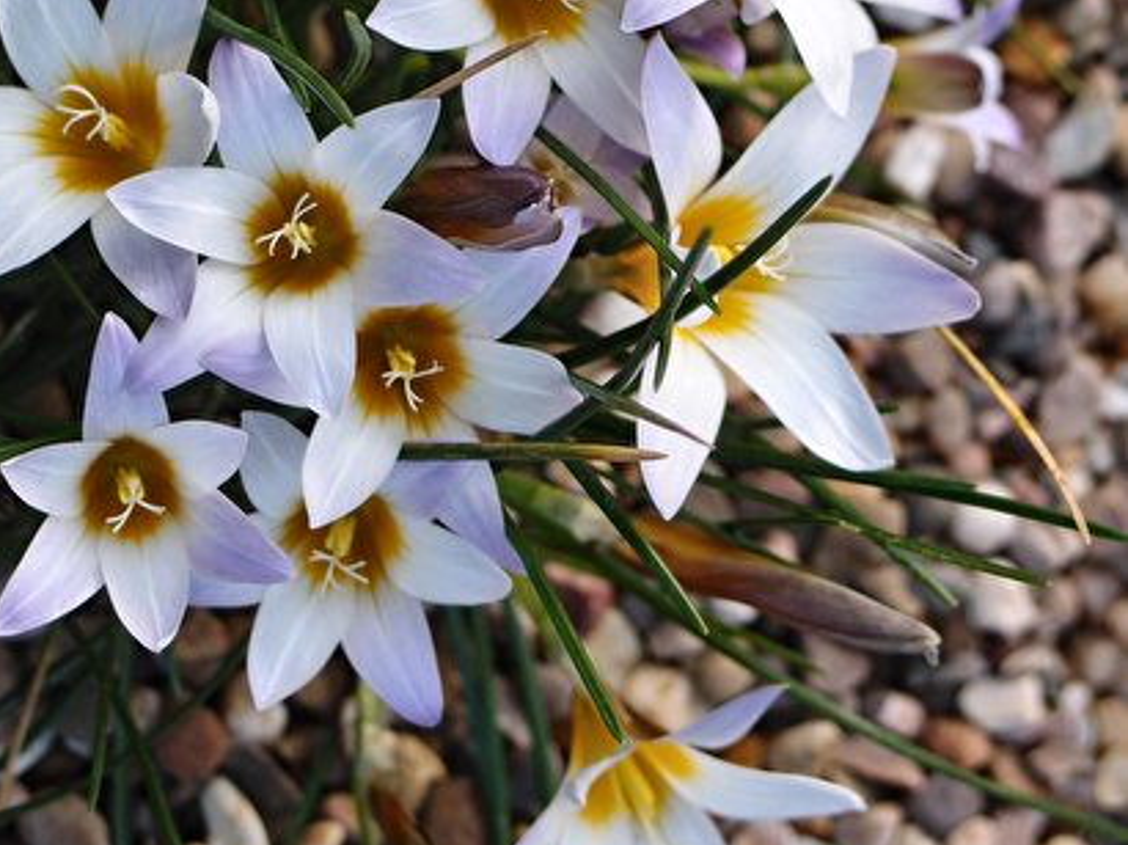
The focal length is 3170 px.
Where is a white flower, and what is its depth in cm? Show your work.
Pixel: (771, 287)
Endpoints: (678, 507), (771, 122)
Apparent size = √((771 - 678)² + (507 - 122)²) = 396 px
Physical size ≈ 3.5 cm
Distance from the camera = focal length · physical size / apparent size = 3170 · 3.5 / 396 = 28.0 cm
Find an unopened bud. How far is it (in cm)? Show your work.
Pixel: (482, 205)
Endpoints: (397, 194), (559, 218)
Apparent size = √((559 - 397)² + (218 - 194)²) = 164 px
Physical size ≈ 1.4 cm
Distance from the camera = focal length · physical size / apparent size = 3170 · 1.4 / 164 = 27.1 cm
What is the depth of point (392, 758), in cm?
35.2
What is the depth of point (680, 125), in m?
0.27
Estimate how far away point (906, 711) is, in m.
0.37
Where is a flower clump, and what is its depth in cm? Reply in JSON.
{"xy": [524, 114], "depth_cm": 27.4}
